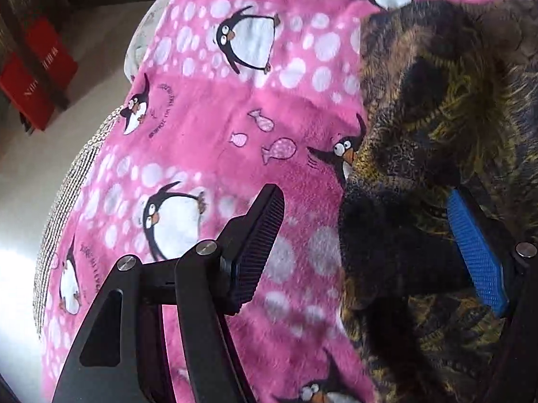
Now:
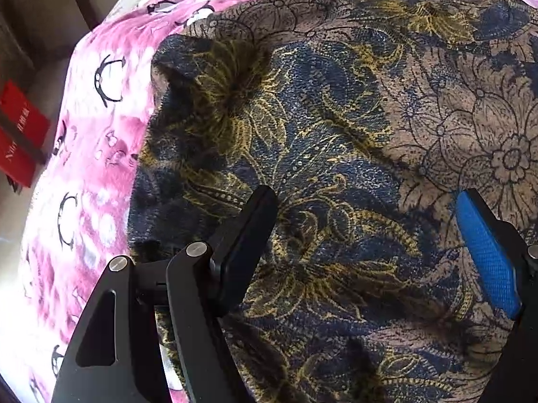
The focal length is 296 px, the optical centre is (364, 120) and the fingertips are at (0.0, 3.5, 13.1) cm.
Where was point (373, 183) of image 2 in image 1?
out of view
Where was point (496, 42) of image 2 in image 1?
out of view
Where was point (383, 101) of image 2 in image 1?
out of view
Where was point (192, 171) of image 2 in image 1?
[426, 189]
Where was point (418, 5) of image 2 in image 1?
out of view
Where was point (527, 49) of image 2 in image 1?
out of view
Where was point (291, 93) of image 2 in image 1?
[530, 117]
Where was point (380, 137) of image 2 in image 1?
out of view
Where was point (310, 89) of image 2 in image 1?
out of view
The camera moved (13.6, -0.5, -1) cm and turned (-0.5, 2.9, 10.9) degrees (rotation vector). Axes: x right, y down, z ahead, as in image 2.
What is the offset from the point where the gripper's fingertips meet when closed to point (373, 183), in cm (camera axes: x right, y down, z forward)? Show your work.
Match in image 1: out of view, so can't triangulate
Estimated depth ~ 16.6 cm
Right of the camera = (x - centre x) * depth / focal length = (373 - 364) * 16.6 / 296 = 0.5 cm
Down from the camera = (y - centre y) * depth / focal length = (183 - 120) * 16.6 / 296 = 3.5 cm
Offset = (right, down, depth) - fingertips = (0.5, 3.5, 16.6) - (0.0, 3.5, 13.1) = (0.5, 0.0, 3.5) cm
Is that point where the fingertips would close? no
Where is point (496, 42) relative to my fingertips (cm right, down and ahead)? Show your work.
Match in image 1: out of view, so can't triangulate
Estimated depth ~ 20.4 cm
Right of the camera ~ 10.0 cm
Down from the camera ~ -6.0 cm
Offset = (right, down, depth) - fingertips = (10.0, -6.0, 20.4) - (0.0, 3.5, 13.1) = (10.0, -9.5, 7.3) cm
Is that point where the fingertips would close? no
